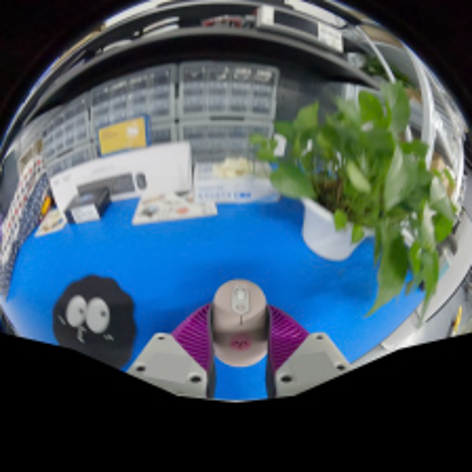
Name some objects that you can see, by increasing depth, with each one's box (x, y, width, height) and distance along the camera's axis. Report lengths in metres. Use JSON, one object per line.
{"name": "yellow box", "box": [99, 118, 49, 36], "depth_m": 0.362}
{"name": "small black box", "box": [65, 188, 45, 35], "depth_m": 0.369}
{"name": "clear plastic drawer organizer", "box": [177, 61, 103, 59], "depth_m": 0.374}
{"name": "white paper booklet", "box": [133, 194, 84, 31], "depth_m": 0.437}
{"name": "white keyboard box", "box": [51, 141, 141, 70], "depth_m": 0.450}
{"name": "clear plastic drawer organizer", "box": [179, 120, 95, 42], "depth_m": 0.495}

